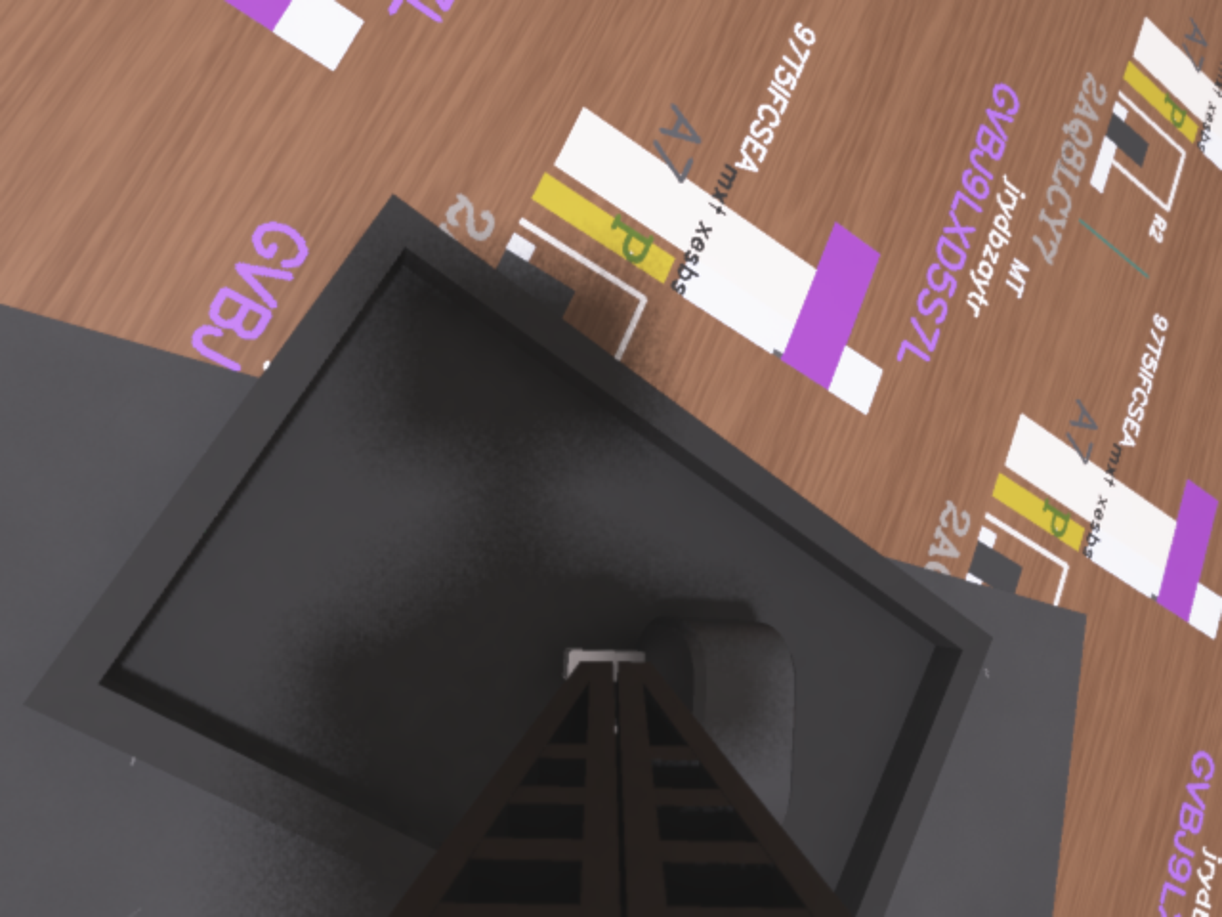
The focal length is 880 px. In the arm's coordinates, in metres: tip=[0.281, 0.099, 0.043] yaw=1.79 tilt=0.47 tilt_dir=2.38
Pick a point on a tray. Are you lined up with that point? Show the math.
Tray: pixel (478, 577)
Going straight down, the gripper lands at: (493, 662)
Gap right in the image ≈ -0.004 m
Gap up in the image ≈ 0.018 m
Image right, in the arm's axes = (cos(yaw), sin(yaw)) = (cos(1.79), sin(1.79)) = (-0.217, 0.976)
Image up, in the arm's axes = (-sin(yaw), cos(yaw)) = (-0.976, -0.217)
Move = gap right · image right + gap up · image up = -0.004 · (-0.217, 0.976) + 0.018 · (-0.976, -0.217) = (-0.017, -0.008) m
New position = tip + move = (0.281, 0.099) + (-0.017, -0.008) = (0.264, 0.091) m
Distance to move = √((-0.017)² + (-0.008)²) = 0.019 m
Lined up (within 0.02 m)? 0.019 < 0.02, so yes
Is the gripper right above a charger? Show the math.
Charger: pixel (726, 692)
Going straight down, the gripper lands at: (493, 662)
Gap right in the image ≈ 0.038 m
Gap up in the image ≈ -0.003 m
Image right, in the arm's axes = (cos(yaw), sin(yaw)) = (cos(1.79), sin(1.79)) = (-0.217, 0.976)
Image up, in the arm's axes = (-sin(yaw), cos(yaw)) = (-0.976, -0.217)
Move = gap right · image right + gap up · image up = 0.038 · (-0.217, 0.976) + (-0.003) · (-0.976, -0.217) = (-0.005, 0.038) m
New position = tip + move = (0.281, 0.099) + (-0.005, 0.038) = (0.276, 0.137) m
Distance to move = √((-0.005)² + 0.038²) = 0.038 m
Lined up (within 0.02 m)? 0.038 ≥ 0.02, so no
